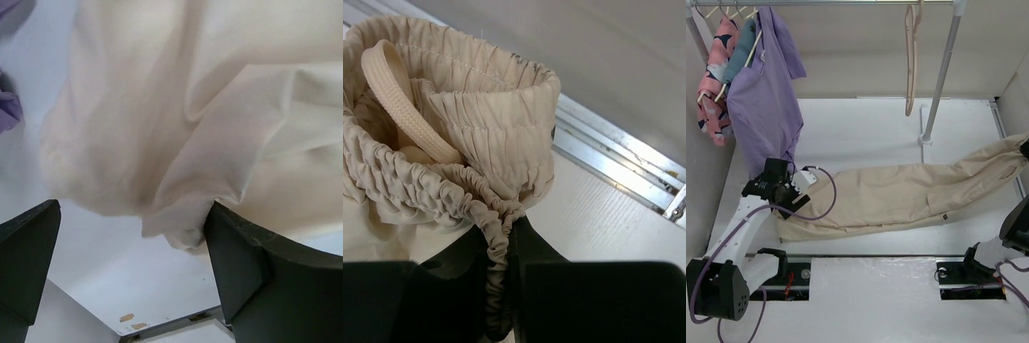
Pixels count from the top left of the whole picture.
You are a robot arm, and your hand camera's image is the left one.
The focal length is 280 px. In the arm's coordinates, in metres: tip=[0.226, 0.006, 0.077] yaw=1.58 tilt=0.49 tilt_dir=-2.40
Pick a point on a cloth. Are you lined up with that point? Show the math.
Cloth: at (209, 107)
Where the gripper would land: (154, 166)
Offset right in the picture: about 0.030 m
Offset up in the picture: about 0.043 m
Picture right, in the arm's axes = (cos(yaw), sin(yaw)) = (cos(1.58), sin(1.58)) = (-0.009, 1.000)
Picture up, in the arm's axes = (-sin(yaw), cos(yaw)) = (-1.000, -0.009)
Move = offset right * picture right + offset up * picture up = 0.030 * (-0.009, 1.000) + 0.043 * (-1.000, -0.009) = (-0.043, 0.030) m
Goal = tip + move = (0.226, 0.006) + (-0.043, 0.030) = (0.183, 0.036) m
Length of the move = sqrt((-0.043)^2 + 0.030^2) = 0.052 m
Lined up (within 0.02 m)? 0.052 >= 0.02, so no
